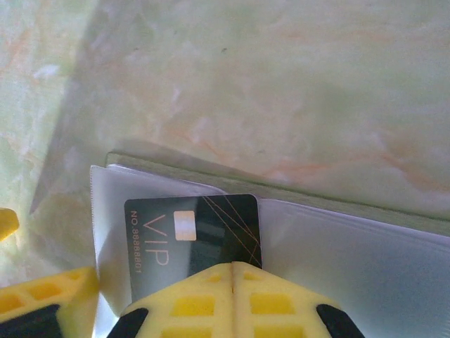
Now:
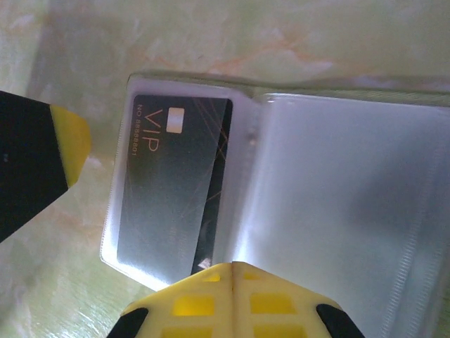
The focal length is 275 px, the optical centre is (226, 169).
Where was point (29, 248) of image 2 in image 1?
hidden
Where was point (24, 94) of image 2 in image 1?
[46, 154]
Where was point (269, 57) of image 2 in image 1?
[363, 172]
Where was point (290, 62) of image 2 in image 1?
[396, 185]
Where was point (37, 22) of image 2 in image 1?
[62, 74]
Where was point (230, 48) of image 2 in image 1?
[303, 148]
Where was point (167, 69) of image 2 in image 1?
[214, 159]
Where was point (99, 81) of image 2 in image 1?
[128, 155]
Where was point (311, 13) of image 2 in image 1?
[433, 120]
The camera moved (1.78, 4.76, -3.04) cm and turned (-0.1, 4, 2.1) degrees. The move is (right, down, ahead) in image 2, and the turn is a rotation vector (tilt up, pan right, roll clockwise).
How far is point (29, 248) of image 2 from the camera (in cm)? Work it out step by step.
In image 1: hidden, so can't triangulate
Depth ≈ 19.4 cm
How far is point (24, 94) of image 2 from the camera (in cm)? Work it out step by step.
In image 1: (46, 154)
Lens distortion: small
Without the rotation = (46, 154) rotated by (0.1, -4, -2.1) degrees = (17, 160)
Parallax in y = 160 − 94 = 66 px
Pixels from centre = 160 − 169 = -9 px
Depth = (focal length × move down − pixels from centre × move ahead) ÷ parallax = (275 × 4.76 − (-9) × (-3.04)) ÷ 66 = (1309 − 27.36) ÷ 66 = 1281.64 ÷ 66 = 19.4 cm
